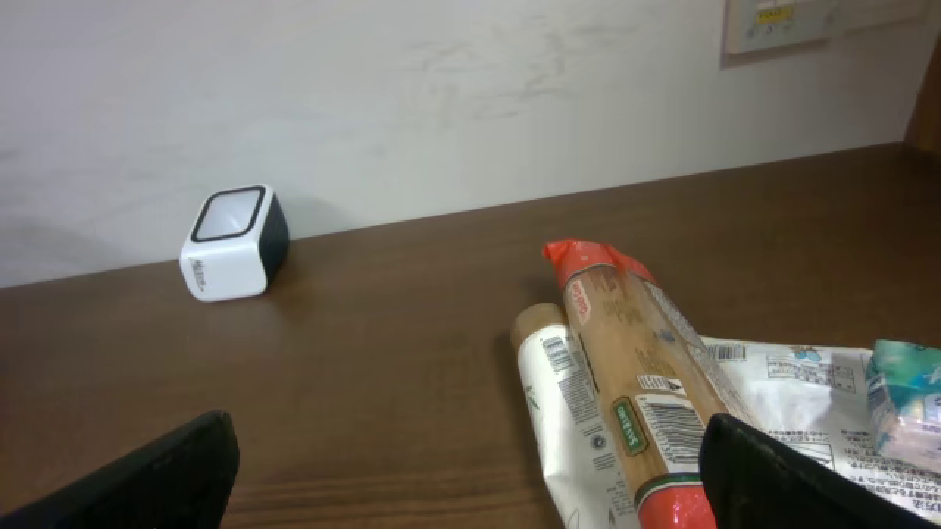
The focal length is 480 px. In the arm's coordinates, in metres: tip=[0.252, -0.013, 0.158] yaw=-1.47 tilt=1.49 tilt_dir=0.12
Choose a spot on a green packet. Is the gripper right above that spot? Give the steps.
Green packet: at (903, 372)
Spot straight below the gripper: below the picture
Gap right in the picture ≈ 0.195 m
Gap up in the picture ≈ 0.111 m
Picture right, in the arm's axes = (cos(yaw), sin(yaw)) = (cos(-1.47), sin(-1.47)) = (0.101, -0.995)
Picture up, in the arm's axes = (-sin(yaw), cos(yaw)) = (0.995, 0.101)
Move = gap right × picture right + gap up × picture up = 0.195 × (0.101, -0.995) + 0.111 × (0.995, 0.101) = (0.130, -0.183) m
Target = tip + move = (0.252, -0.013) + (0.130, -0.183) = (0.382, -0.196) m
Length of the move = √(0.130² + (-0.183)²) = 0.224 m
Lined up (within 0.02 m)? 0.224 ≥ 0.02, so no
